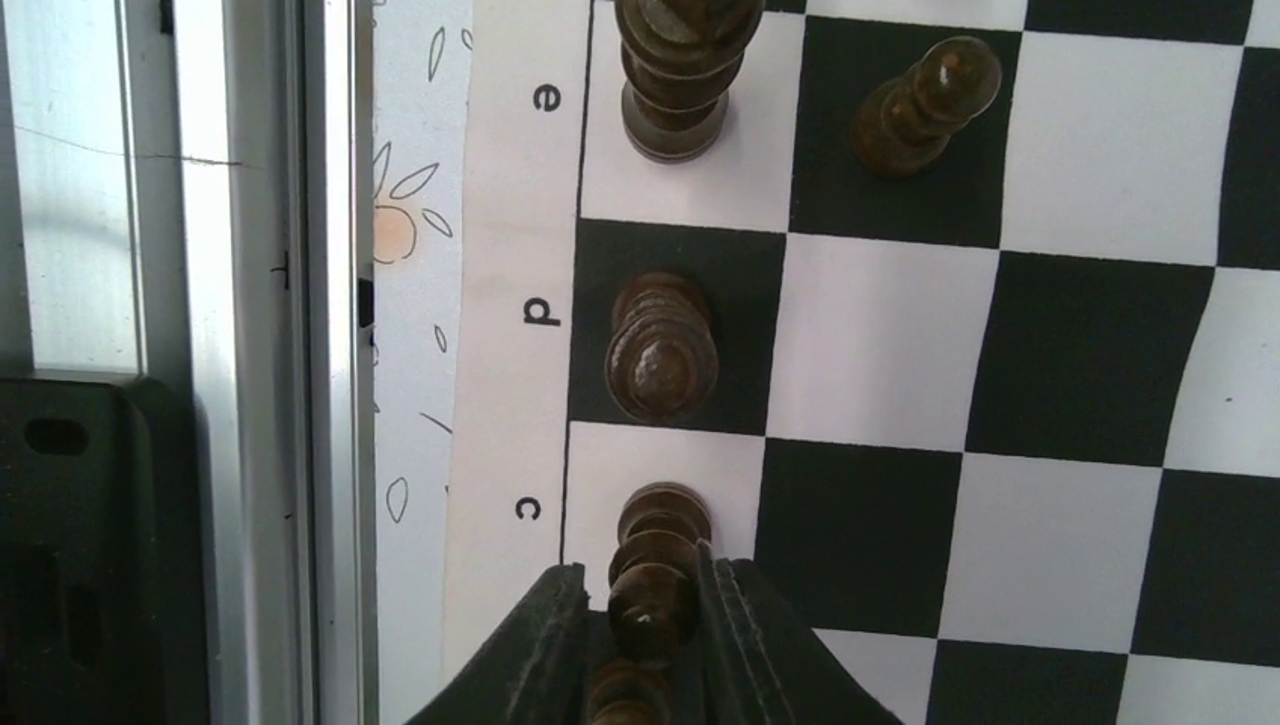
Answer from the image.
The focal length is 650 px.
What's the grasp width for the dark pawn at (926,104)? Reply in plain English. Roughly 1.1 centimetres.
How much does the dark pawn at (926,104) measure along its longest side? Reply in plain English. 2.6 centimetres or so.
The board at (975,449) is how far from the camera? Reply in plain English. 11.9 centimetres.
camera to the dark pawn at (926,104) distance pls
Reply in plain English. 8.9 centimetres.
